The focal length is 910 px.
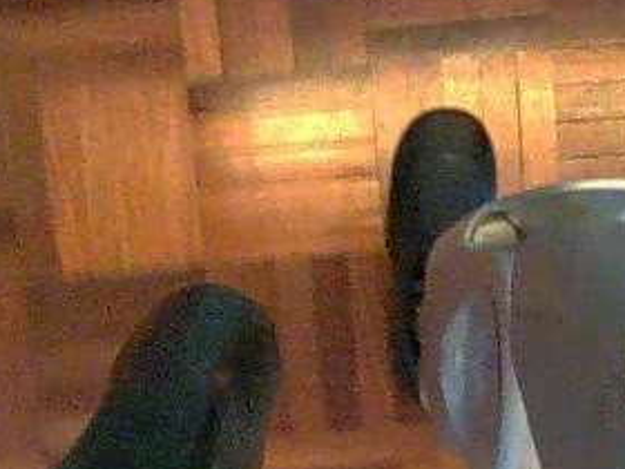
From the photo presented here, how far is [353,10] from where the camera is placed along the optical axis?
60.5 centimetres

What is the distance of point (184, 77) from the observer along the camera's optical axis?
61.5 cm

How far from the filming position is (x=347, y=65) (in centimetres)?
60.9

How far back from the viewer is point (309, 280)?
2.031 ft

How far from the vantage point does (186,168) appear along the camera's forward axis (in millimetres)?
619

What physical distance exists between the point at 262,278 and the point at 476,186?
0.522 feet

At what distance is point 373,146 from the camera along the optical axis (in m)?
0.61

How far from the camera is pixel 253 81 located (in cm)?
61.3

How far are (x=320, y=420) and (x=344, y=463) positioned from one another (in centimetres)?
3.5

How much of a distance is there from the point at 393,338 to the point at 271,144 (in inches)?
6.15

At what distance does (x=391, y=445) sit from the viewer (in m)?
0.63

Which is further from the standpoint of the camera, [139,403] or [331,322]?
[331,322]

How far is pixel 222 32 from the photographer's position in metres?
0.61

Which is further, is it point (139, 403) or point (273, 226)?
point (273, 226)

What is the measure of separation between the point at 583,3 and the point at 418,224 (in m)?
0.19

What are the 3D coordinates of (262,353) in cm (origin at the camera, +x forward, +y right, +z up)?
(9.8, -0.5, -1.3)

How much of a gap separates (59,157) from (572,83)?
34.8 centimetres

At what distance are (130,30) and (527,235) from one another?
0.40 m

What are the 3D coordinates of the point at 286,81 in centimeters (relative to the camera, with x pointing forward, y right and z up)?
(61.1, -1.6, 10.1)

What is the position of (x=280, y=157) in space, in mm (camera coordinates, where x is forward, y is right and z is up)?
(615, -20, 51)
